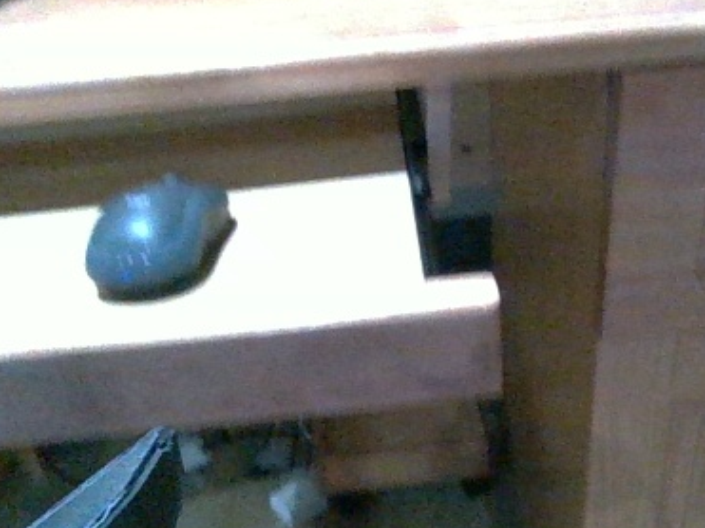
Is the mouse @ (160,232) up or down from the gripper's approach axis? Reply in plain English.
For pointing at the mouse @ (160,232), the required vertical shift in gripper coordinates is down.
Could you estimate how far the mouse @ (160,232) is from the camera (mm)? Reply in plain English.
By my estimate, the mouse @ (160,232) is 340 mm from the camera.
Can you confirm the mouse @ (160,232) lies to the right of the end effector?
no
